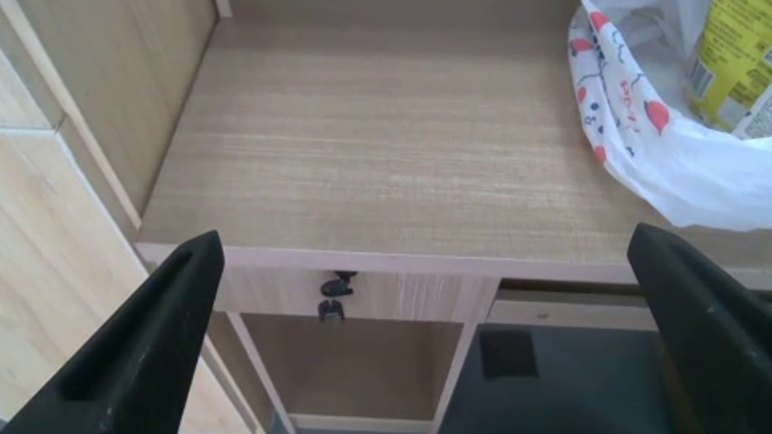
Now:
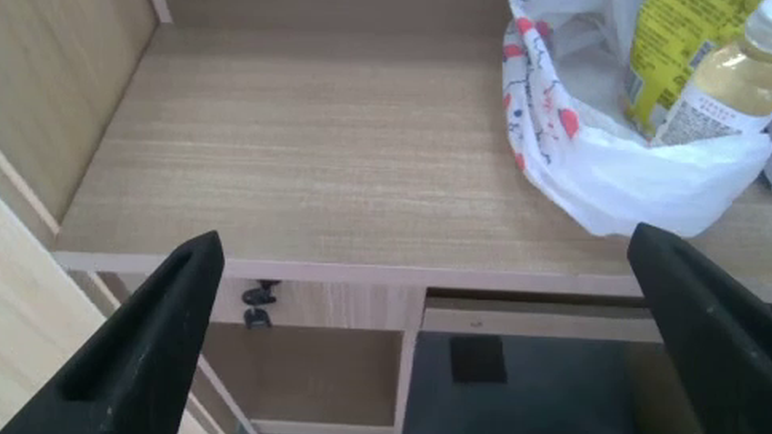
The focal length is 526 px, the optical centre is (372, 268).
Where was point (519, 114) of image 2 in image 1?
[595, 107]
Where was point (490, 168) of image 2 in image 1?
[562, 161]
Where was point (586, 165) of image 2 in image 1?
[676, 156]
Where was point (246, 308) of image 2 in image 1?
[322, 300]
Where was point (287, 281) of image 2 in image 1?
[364, 273]
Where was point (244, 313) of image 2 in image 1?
[319, 305]
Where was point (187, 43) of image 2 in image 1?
[249, 38]
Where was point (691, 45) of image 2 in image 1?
[767, 38]
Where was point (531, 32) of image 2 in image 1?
[608, 26]
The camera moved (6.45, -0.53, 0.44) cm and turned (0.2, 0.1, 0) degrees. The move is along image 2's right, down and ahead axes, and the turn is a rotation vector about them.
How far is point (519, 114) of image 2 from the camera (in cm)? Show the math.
In image 1: (595, 107)
Lens distortion: small
Without the rotation = (595, 107) rotated by (-0.2, -0.1, 0) degrees = (594, 109)
Shift in x = 594 − 519 = 75 px
Pixels from centre = 594 − 372 = 222 px
Depth = (focal length × move right − pixels from centre × move ahead) ÷ shift = (526 × 6.45 − 222 × 0.44) ÷ 75 = (3392.7 − 97.68) ÷ 75 = 3295.02 ÷ 75 = 43.9 cm
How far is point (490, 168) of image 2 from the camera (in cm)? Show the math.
In image 1: (562, 161)
Lens distortion: small
Without the rotation = (562, 161) rotated by (-0.2, -0.1, 0) degrees = (561, 163)
Shift in x = 561 − 490 = 71 px
Pixels from centre = 561 − 372 = 189 px
Depth = (focal length × move right − pixels from centre × move ahead) ÷ shift = (526 × 6.45 − 189 × 0.44) ÷ 71 = (3392.7 − 83.16) ÷ 71 = 3309.54 ÷ 71 = 46.6 cm
